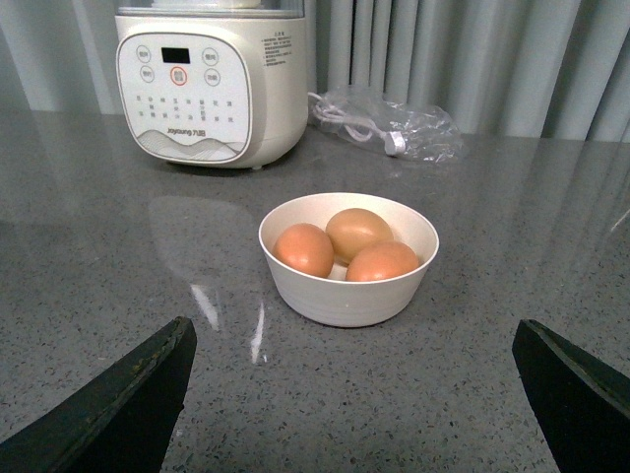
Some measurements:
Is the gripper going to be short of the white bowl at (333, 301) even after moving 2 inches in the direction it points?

yes

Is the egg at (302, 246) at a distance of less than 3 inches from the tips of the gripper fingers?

no

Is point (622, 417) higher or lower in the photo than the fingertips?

lower

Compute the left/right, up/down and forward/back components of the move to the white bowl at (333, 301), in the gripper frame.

0.1 inches right / 2.9 inches down / 4.0 inches forward

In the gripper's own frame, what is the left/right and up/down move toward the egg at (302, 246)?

0.7 inches left / 2.5 inches down

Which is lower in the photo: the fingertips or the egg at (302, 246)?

the fingertips

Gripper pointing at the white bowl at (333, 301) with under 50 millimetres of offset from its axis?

no

